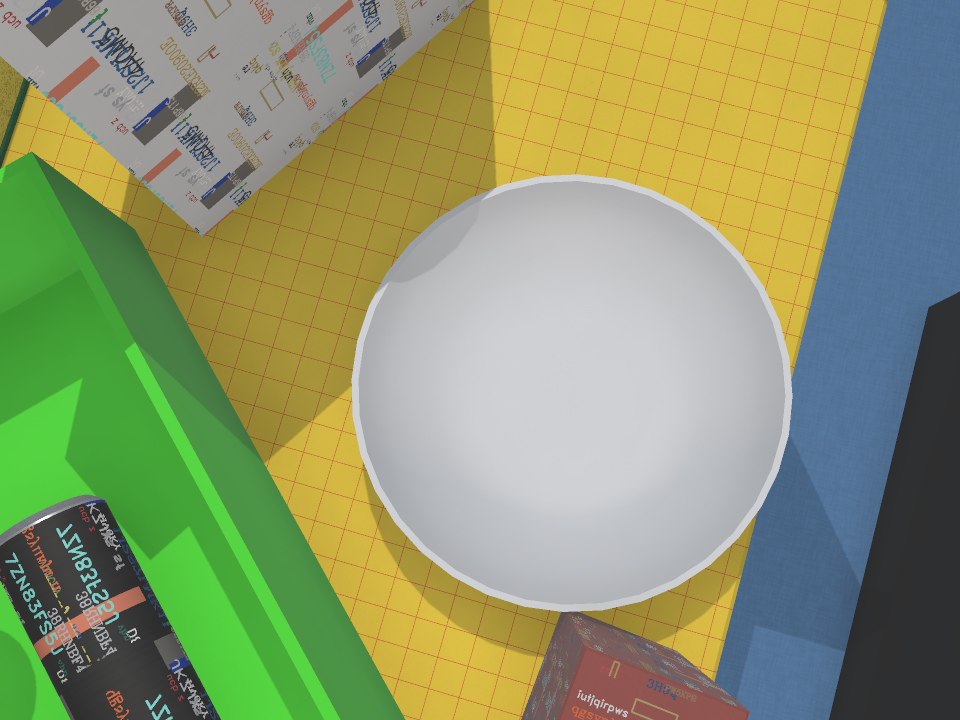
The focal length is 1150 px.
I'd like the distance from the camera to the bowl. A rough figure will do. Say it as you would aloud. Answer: fifty-three centimetres
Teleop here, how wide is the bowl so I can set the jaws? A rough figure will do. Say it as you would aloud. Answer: nineteen centimetres
